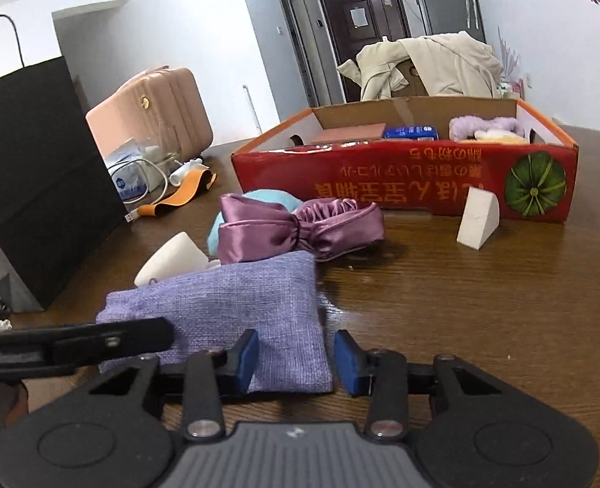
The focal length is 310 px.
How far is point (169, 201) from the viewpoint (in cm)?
45.8

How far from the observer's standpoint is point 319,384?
145 mm

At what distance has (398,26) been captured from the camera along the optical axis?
348.2 cm

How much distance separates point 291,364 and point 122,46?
4.101m

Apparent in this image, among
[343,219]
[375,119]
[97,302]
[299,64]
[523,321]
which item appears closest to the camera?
[523,321]

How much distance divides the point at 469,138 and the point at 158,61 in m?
3.512

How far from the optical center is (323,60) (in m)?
3.801

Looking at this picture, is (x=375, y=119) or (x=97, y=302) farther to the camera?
(x=375, y=119)

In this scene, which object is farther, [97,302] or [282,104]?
[282,104]

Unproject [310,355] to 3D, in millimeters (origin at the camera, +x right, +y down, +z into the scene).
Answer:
(5, 57, 153)

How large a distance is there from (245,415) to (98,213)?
438mm

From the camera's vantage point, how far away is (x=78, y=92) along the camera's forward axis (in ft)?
10.771

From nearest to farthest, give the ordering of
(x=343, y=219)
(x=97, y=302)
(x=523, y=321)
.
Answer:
(x=523, y=321), (x=343, y=219), (x=97, y=302)

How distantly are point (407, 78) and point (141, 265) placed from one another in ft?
3.429

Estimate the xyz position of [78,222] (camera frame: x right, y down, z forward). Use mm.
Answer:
(-335, -39, 385)

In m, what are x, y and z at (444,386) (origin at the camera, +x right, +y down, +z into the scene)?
(0.036, 0.035, 0.066)

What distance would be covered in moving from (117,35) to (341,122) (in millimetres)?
3893

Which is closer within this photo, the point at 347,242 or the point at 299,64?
the point at 347,242

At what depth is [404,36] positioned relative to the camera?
11.621 ft

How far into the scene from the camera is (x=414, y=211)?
0.879ft

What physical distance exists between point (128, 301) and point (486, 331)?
0.706 feet

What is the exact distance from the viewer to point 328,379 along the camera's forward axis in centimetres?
14.6

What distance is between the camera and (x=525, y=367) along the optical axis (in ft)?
0.400
